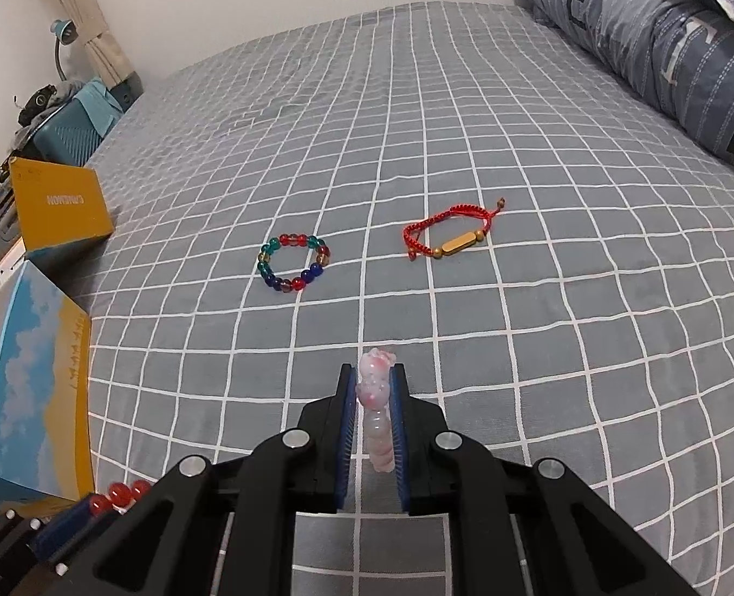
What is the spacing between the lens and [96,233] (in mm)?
362

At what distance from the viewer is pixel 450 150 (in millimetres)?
332

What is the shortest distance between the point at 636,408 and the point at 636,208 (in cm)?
19.0

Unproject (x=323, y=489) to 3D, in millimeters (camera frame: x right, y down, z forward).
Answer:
(-10, 43, 66)

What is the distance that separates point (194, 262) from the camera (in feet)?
1.002

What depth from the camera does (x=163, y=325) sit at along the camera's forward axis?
0.264 meters

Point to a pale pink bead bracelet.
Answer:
(376, 418)

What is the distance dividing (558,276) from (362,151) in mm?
261

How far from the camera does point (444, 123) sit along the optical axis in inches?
14.95

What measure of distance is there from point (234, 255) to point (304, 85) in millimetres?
486

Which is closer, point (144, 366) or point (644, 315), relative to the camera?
point (644, 315)

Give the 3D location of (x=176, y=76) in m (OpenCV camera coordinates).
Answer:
(-0.699, -0.797, 0.861)

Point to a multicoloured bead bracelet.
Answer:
[294, 263]

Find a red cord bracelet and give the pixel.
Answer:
(448, 236)

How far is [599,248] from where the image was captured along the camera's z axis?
8.53 inches

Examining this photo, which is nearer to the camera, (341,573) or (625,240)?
(341,573)

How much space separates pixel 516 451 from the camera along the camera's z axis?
0.159 metres

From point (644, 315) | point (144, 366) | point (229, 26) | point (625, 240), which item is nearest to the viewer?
point (644, 315)

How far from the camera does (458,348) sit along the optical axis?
203 millimetres

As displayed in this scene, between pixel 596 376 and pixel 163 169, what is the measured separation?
67.8 cm

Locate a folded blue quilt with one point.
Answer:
(692,39)
